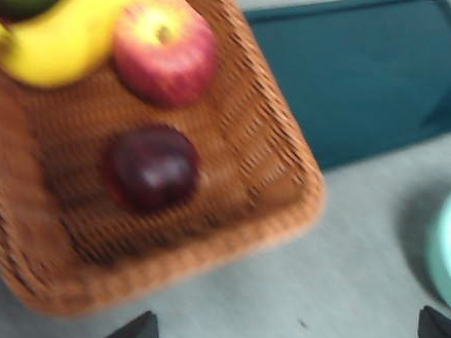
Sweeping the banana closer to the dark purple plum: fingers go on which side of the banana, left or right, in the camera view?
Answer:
left
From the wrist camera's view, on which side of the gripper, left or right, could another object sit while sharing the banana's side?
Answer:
left
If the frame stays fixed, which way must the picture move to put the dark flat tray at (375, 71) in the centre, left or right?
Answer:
left
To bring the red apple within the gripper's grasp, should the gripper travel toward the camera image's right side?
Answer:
no
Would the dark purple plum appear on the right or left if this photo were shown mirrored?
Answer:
right
